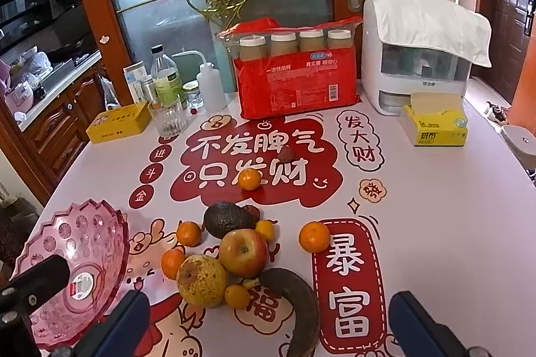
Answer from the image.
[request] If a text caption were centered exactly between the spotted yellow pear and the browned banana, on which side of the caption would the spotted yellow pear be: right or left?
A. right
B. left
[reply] B
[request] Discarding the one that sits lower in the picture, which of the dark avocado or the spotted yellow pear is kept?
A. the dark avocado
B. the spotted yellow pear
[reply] A
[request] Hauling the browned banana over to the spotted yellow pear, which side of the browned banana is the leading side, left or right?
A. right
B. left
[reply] B
